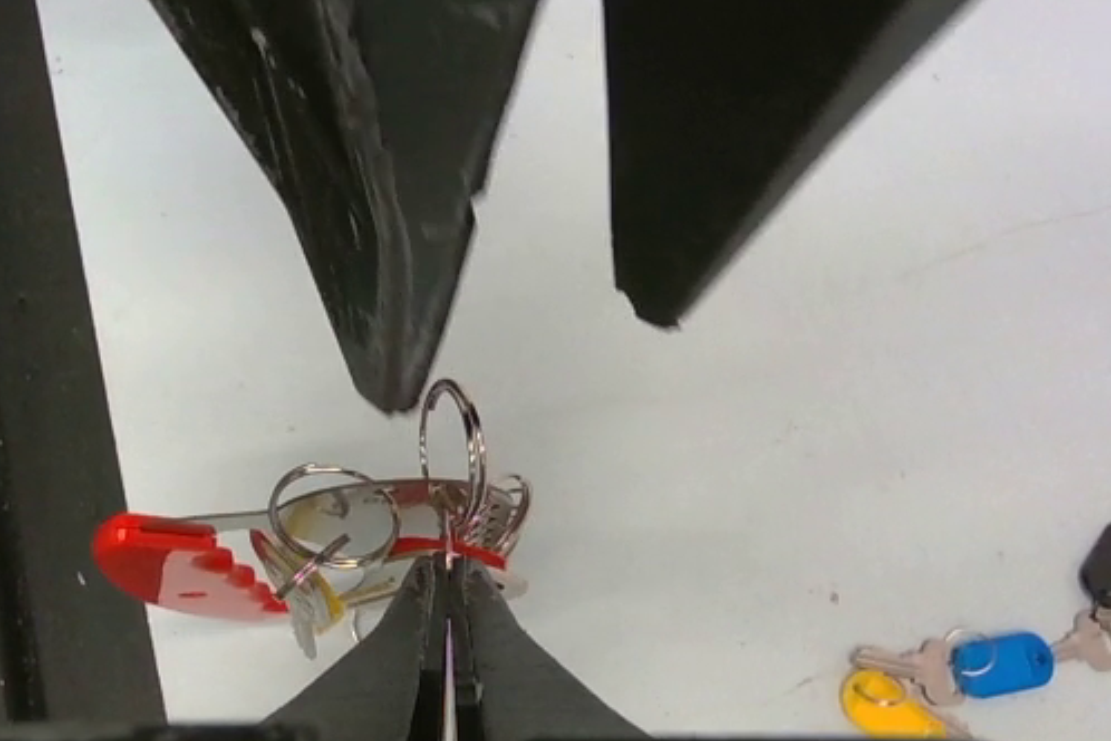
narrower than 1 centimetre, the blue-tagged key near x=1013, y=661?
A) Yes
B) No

B

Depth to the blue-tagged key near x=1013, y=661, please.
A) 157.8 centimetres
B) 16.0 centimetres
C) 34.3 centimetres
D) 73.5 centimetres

C

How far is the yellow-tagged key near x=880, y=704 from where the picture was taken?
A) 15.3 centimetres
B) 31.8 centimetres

B

